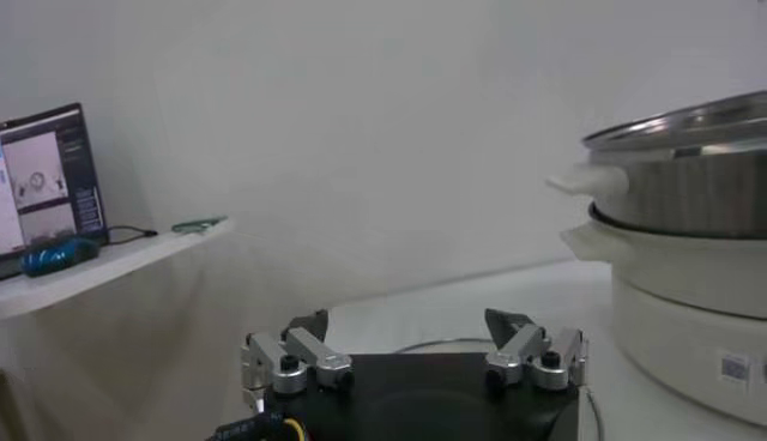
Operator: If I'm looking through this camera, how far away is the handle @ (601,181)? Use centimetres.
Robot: The depth is 31.6 centimetres.
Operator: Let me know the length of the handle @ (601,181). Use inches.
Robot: My estimate is 2.8 inches.
